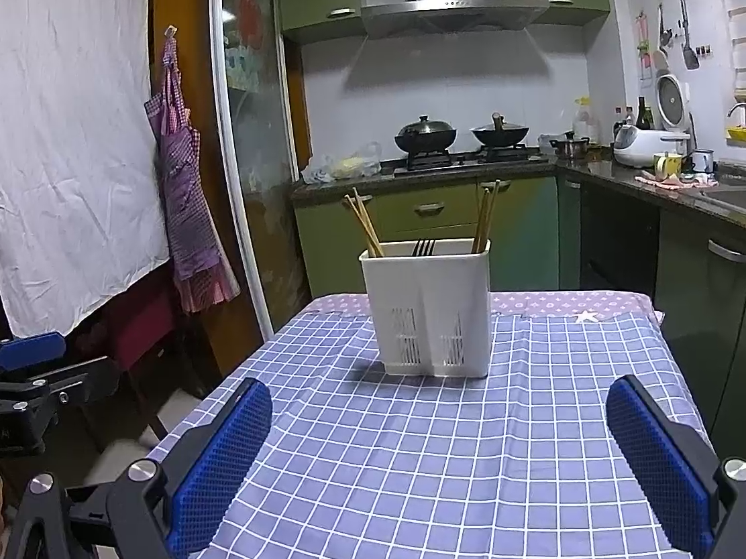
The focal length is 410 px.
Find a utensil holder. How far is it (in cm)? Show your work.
Pixel: (428, 303)
Opposite edges: (371, 310), (489, 307)
Size in pixels = sqrt((489 - 371)**2 + (310 - 307)**2) = 118 px
Real size ~ 13.8 cm
Distance from the camera = focal length * real size / size in pixels = 410 * 13.8 / 118 = 47.9 cm
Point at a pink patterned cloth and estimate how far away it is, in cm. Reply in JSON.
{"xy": [547, 303], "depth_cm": 66.5}
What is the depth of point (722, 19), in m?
1.136
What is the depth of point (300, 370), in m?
0.544
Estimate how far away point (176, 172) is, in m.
1.179
